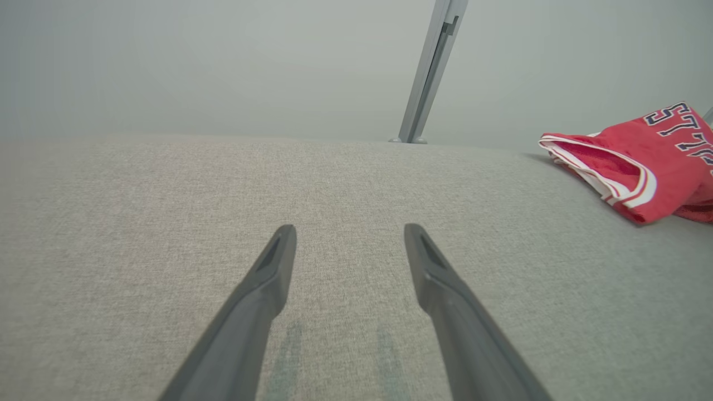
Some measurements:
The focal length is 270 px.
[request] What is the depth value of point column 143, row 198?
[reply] Around 0.209m.
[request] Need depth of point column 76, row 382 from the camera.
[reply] Around 0.113m.
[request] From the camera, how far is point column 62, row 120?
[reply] Around 0.480m.
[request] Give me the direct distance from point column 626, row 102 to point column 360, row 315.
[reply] Around 1.028m.
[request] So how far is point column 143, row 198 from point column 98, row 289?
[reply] Around 0.082m.
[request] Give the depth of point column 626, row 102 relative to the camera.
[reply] Around 0.751m.
